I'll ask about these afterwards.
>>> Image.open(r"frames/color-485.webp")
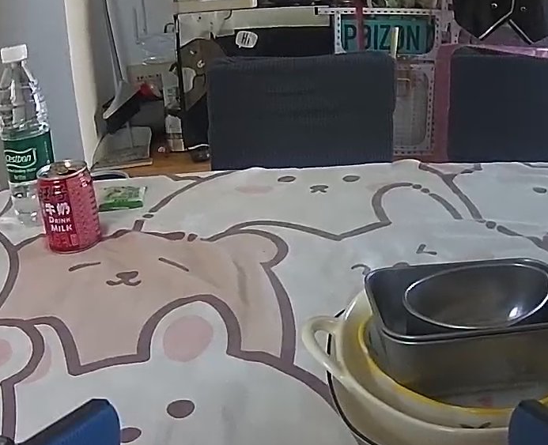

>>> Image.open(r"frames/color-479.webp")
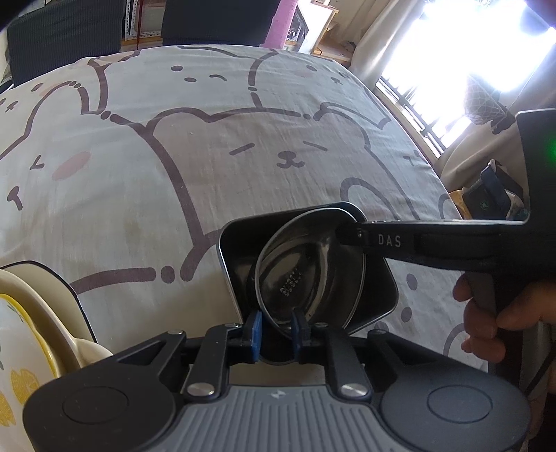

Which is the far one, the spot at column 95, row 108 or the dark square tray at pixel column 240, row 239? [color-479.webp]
spot at column 95, row 108
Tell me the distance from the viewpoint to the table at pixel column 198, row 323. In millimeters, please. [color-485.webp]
510
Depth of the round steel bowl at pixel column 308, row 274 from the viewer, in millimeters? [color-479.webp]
193
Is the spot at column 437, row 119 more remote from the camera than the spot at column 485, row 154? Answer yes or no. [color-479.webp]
yes
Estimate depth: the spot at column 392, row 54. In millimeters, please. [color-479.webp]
1847
